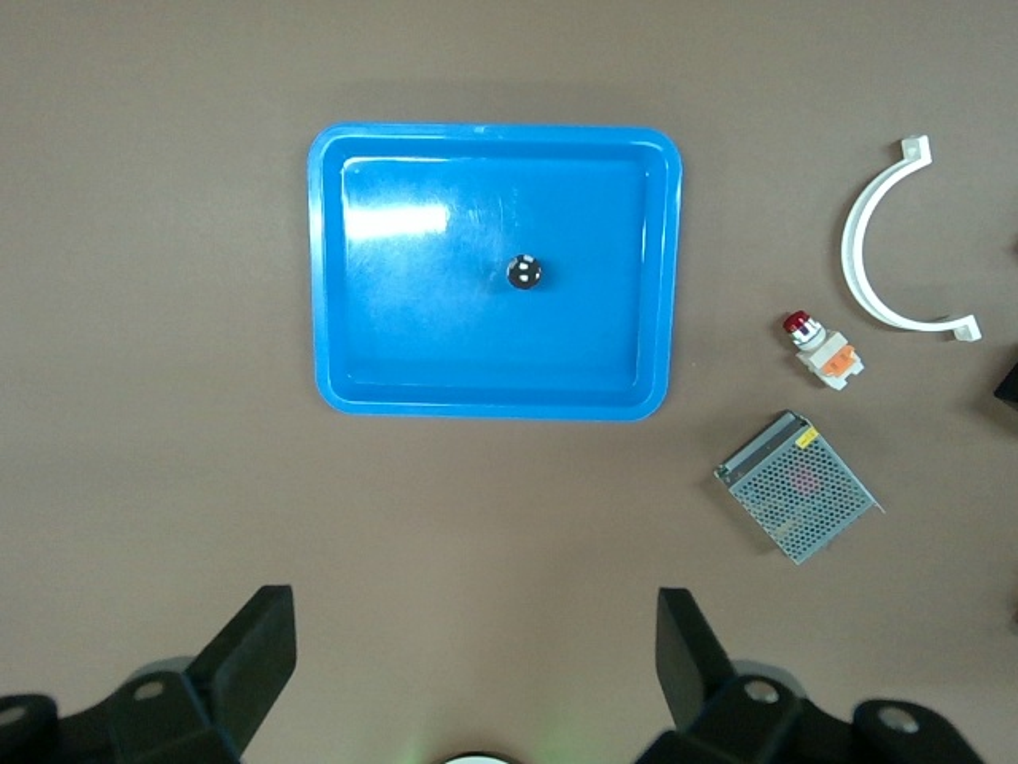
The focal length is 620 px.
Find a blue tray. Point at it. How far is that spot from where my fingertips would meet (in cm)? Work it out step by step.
Where the fingertips would meet: pixel (475, 622), depth ≈ 16.4 cm
Blue tray: pixel (479, 139), depth ≈ 54.2 cm
Forward = object depth − fingertip depth = 54.2 − 16.4 = 37.8 cm
Right of the fingertips ≈ -2.0 cm
Down from the fingertips ≈ -28.2 cm
Straight-line distance = √(forward² + right² + down²) = √(37.8² + (-2.0)² + (-28.2)²) = 47.2 cm
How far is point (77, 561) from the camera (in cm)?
65.0
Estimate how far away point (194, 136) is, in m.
0.567
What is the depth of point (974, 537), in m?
0.639
